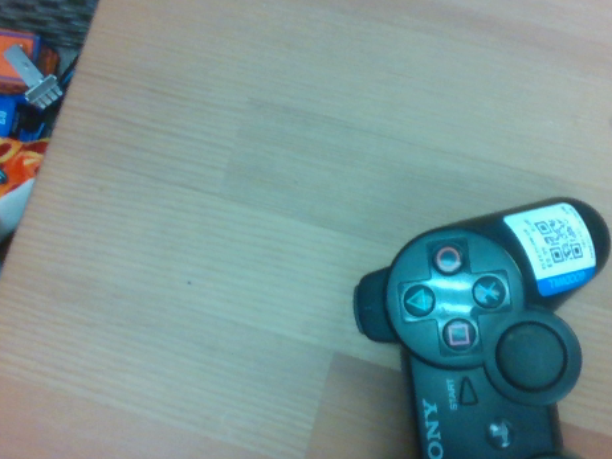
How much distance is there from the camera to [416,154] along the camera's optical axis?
0.32 meters

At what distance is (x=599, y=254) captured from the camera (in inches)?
11.26

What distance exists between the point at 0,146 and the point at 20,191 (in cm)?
4.8

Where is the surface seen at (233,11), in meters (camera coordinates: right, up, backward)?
(-0.030, 0.090, -0.332)

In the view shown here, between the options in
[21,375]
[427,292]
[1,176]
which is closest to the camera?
[427,292]

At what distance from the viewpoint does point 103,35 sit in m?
0.33

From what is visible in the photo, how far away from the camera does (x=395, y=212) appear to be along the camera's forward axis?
0.32 m

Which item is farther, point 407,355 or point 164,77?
point 164,77

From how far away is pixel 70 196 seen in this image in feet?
1.06

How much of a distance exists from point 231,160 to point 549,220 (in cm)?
12.5

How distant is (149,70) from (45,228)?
0.248ft

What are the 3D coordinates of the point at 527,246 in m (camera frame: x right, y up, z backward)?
(0.075, -0.006, -0.269)

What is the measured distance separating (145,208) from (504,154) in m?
0.14

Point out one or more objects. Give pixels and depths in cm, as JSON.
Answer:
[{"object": "gamepad", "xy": [489, 371], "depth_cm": 25.9}]

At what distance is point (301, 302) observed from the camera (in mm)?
312

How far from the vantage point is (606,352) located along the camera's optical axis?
302 millimetres

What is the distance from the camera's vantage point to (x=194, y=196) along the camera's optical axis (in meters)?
0.32

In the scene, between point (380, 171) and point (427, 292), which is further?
point (380, 171)
